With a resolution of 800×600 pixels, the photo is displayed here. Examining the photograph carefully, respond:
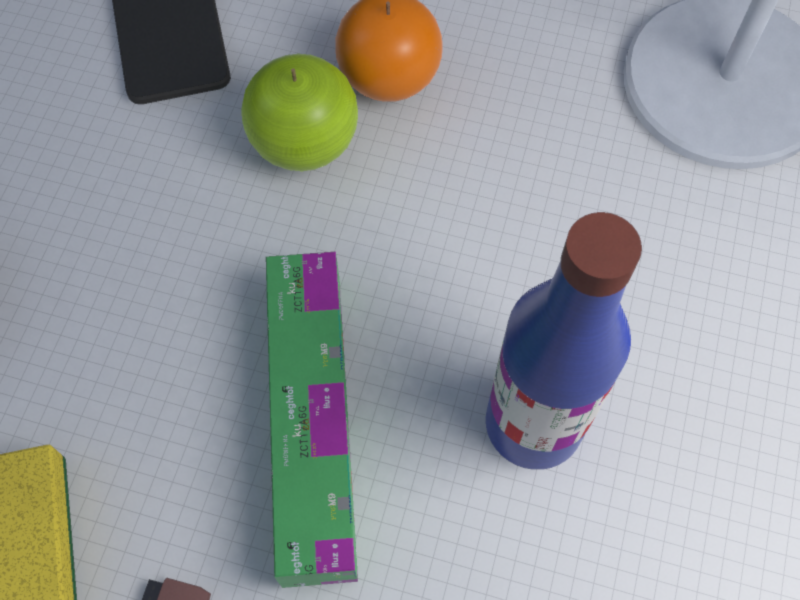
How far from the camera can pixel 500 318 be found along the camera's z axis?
2.079 feet

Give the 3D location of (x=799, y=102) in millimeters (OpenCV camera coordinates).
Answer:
(276, -136, 685)

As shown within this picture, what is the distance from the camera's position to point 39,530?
551mm

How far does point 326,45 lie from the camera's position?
0.725m

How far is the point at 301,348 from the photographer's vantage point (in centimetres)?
58.3

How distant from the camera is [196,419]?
1.989 ft

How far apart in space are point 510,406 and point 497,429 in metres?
0.052

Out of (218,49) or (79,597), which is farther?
(218,49)

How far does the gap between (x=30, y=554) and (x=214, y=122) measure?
313 mm

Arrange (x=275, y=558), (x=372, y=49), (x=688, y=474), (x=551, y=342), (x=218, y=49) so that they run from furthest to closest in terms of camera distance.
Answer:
(x=218, y=49), (x=372, y=49), (x=688, y=474), (x=275, y=558), (x=551, y=342)

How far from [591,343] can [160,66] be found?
0.412 metres

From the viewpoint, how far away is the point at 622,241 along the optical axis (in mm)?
395

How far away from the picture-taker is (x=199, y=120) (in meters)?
0.698

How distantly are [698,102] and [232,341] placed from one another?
0.357m

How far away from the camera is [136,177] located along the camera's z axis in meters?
0.678

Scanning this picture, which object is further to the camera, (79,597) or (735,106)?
(735,106)

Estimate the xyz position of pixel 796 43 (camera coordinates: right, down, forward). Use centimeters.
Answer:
(28.2, -18.3, 70.6)
